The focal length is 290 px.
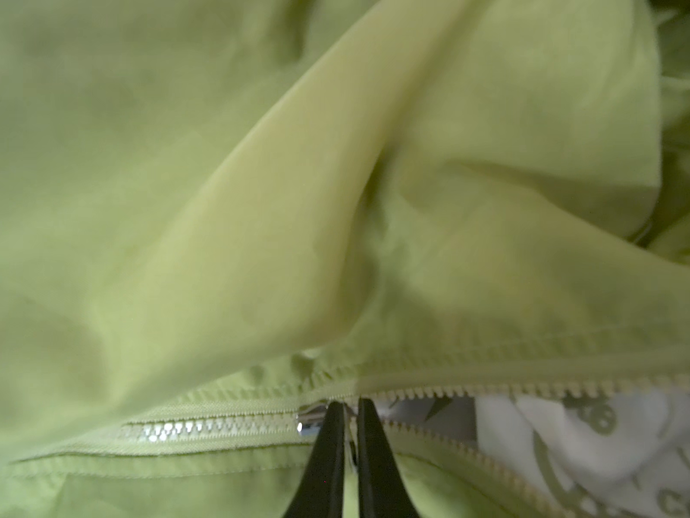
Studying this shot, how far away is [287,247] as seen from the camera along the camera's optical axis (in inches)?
3.18

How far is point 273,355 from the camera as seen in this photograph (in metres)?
0.091

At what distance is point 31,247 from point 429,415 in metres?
0.121

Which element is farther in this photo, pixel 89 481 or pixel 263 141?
pixel 89 481

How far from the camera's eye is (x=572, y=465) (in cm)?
7.5

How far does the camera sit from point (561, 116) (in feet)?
0.281

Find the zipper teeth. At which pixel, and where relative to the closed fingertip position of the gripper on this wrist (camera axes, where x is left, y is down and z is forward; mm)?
[217, 428], offset (47, 9, 11)

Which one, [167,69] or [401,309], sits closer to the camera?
[167,69]

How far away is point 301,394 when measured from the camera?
107 millimetres

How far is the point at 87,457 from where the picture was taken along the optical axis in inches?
4.12

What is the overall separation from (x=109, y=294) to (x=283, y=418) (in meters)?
0.067

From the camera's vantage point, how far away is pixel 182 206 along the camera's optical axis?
76 millimetres

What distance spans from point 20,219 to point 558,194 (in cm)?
14.5

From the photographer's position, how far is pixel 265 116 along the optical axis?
73 mm

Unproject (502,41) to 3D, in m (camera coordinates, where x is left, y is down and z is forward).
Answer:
(-0.045, -0.059, 0.081)

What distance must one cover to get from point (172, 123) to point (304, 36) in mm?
40

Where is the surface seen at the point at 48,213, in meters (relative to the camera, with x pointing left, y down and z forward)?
(0.071, -0.010, 0.071)
